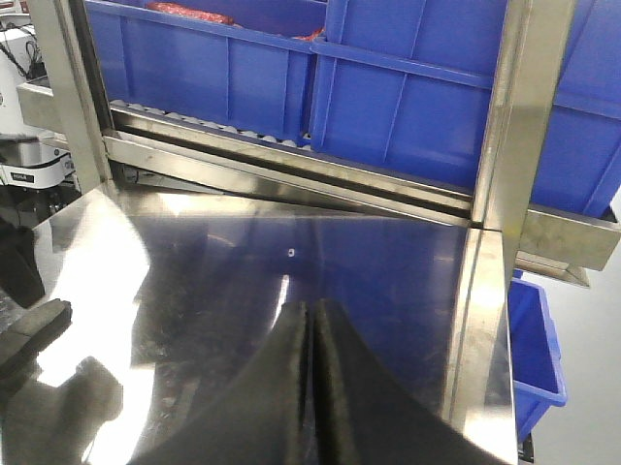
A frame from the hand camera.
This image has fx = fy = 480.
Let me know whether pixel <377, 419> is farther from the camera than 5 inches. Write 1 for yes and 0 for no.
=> 0
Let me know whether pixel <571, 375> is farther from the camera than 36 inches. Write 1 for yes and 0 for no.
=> 1
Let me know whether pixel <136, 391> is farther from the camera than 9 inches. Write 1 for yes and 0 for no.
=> 1
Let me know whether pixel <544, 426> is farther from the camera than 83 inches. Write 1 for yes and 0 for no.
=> 0
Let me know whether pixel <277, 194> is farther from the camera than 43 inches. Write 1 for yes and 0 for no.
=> 0
